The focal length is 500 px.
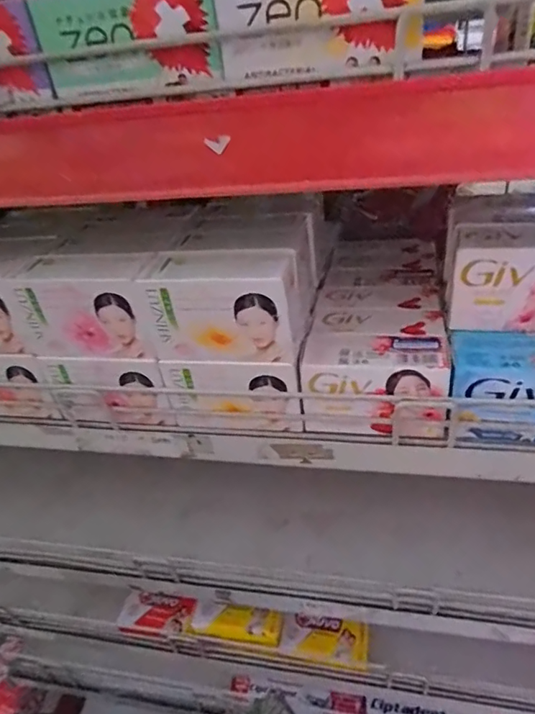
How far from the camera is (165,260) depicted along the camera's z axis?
308 mm

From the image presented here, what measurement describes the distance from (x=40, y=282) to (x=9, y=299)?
32 mm

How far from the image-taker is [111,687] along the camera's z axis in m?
0.67

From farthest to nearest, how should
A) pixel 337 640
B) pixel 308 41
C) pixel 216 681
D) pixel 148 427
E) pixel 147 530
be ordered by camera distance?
pixel 147 530, pixel 216 681, pixel 337 640, pixel 148 427, pixel 308 41

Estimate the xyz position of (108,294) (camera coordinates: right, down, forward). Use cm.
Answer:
(-9.9, -3.9, 31.1)

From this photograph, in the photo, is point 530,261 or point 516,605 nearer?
point 530,261

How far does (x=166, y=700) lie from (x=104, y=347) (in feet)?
1.84

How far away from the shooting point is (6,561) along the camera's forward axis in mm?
523

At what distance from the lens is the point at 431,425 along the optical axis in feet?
1.05

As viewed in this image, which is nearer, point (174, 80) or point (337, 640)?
point (174, 80)

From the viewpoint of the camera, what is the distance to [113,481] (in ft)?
2.36

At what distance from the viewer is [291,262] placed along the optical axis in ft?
1.01

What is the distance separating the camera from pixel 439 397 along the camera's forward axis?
0.31 meters

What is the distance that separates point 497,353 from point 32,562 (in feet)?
1.61

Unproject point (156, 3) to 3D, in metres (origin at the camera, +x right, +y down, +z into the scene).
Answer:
(-0.050, -0.158, 0.224)

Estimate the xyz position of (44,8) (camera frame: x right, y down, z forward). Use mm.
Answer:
(-101, -158, 227)

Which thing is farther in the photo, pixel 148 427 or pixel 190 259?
pixel 148 427

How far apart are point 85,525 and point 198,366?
1.641 feet

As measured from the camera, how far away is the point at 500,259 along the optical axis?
0.30 meters

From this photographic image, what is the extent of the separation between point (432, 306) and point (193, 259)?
174 mm

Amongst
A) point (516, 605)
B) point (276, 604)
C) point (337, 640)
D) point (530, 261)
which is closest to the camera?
point (530, 261)

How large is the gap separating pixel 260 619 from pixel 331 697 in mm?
172

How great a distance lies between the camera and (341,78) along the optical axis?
22.5 centimetres
